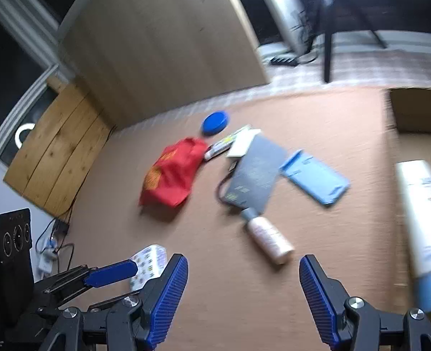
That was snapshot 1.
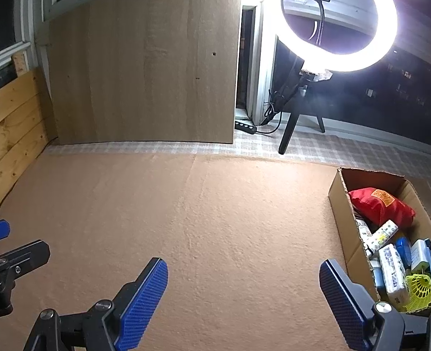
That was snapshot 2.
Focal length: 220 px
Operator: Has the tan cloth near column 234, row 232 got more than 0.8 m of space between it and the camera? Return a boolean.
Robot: False
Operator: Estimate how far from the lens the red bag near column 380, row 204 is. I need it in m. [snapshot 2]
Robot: Approximately 0.262 m
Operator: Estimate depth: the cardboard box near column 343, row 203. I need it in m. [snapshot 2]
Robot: Approximately 0.295 m
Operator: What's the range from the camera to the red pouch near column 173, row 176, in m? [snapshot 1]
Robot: Approximately 0.313 m
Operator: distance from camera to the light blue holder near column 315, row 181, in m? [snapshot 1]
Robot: Approximately 0.223 m
